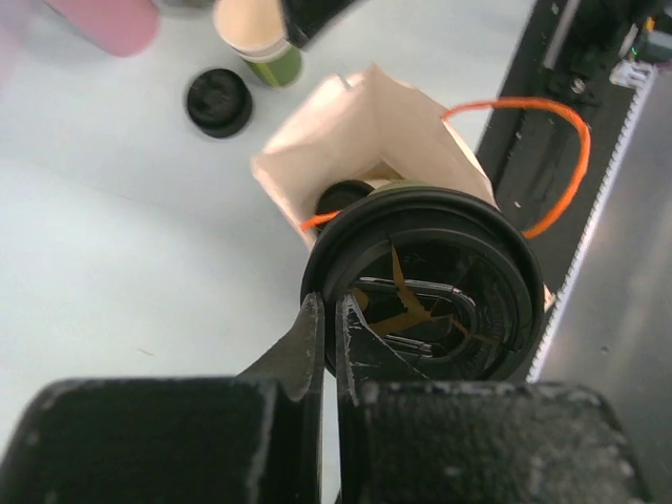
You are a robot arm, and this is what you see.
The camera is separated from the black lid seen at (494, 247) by five inches.
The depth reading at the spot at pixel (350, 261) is six inches.
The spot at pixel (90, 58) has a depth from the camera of twenty-four inches.
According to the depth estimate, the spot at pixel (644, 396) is nineteen inches from the camera.
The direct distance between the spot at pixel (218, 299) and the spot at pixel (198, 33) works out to fifteen inches.
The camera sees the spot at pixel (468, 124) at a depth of twenty-one inches.
